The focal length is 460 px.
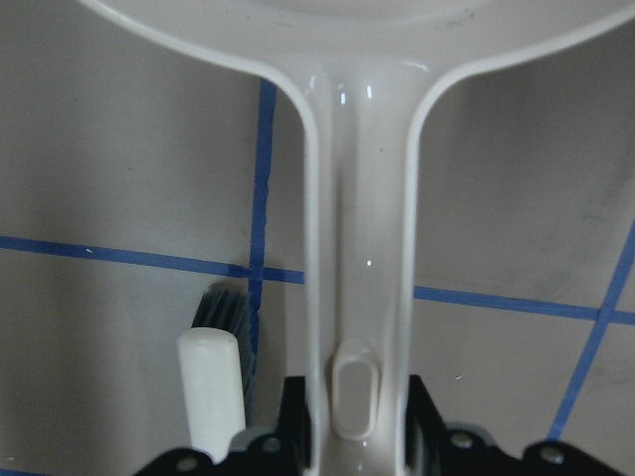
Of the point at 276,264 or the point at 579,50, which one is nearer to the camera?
the point at 579,50

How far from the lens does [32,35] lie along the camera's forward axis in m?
0.26

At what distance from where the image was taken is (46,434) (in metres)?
0.39

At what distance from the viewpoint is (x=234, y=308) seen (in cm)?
30.8

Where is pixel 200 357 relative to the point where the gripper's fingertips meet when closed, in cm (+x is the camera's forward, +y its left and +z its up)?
(11.6, 8.3, -1.3)

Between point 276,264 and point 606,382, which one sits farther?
point 606,382

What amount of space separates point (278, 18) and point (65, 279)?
0.26 m

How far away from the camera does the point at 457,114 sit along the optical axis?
10.70 inches

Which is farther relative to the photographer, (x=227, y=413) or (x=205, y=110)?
(x=227, y=413)

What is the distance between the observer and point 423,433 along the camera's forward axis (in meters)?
0.12

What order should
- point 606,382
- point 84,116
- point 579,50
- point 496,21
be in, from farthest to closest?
point 606,382 > point 84,116 > point 579,50 > point 496,21

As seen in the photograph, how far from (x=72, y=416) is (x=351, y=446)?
328mm

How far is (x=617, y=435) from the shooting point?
358 mm

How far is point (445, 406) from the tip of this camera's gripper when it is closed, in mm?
224

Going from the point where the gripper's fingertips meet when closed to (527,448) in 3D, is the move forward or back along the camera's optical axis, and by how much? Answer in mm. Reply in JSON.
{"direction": "back", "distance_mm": 52}

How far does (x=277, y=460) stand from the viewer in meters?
0.11

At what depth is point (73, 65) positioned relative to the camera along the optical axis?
0.27 metres

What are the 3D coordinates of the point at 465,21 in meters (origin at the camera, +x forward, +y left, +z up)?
(0.154, -0.049, 0.073)

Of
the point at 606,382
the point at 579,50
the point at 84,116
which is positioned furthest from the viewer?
the point at 606,382

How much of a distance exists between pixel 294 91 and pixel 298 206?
0.17m

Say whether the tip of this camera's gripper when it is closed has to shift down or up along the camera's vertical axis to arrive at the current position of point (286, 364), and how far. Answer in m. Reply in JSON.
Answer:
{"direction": "down", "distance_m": 0.037}

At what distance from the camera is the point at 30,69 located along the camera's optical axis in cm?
27.1

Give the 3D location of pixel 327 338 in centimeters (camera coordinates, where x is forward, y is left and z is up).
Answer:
(13.9, -0.3, -3.0)

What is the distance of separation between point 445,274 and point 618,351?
0.14 metres

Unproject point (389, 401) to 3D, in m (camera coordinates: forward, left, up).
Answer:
(0.144, -0.022, -0.050)

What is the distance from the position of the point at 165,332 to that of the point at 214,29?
0.24 meters
